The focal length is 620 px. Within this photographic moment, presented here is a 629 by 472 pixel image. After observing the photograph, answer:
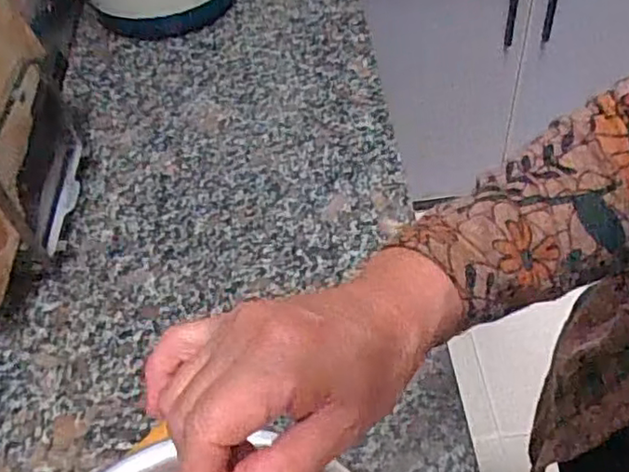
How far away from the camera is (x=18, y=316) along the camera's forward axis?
68.0cm

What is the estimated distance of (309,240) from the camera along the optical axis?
717 millimetres

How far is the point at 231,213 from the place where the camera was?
760mm

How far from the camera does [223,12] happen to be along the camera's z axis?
1064 millimetres

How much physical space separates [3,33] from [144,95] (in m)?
0.226

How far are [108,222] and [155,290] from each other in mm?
130

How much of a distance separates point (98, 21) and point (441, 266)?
36.58 inches

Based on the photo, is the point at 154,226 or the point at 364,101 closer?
the point at 154,226

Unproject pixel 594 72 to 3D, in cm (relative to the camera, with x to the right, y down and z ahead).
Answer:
(65.4, -38.2, 144.0)

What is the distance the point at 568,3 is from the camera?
1.288 metres

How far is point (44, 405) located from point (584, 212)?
0.520 meters

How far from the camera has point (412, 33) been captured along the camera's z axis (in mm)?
1288

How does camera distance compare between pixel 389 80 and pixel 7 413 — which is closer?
pixel 7 413

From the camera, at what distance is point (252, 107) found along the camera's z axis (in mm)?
898

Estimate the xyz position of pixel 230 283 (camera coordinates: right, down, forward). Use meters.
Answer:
(-0.091, 0.052, 0.683)

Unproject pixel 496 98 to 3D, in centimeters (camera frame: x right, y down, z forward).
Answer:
(42.4, -31.9, 143.8)

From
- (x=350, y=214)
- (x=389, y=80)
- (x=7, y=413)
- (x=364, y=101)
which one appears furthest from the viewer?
(x=389, y=80)

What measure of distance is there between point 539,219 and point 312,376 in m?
0.155

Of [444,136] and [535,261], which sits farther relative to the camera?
[444,136]

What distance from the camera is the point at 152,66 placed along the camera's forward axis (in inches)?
38.75

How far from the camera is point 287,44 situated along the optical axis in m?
0.995

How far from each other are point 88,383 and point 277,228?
0.263 metres

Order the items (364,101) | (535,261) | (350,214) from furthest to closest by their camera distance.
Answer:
(364,101) > (350,214) > (535,261)
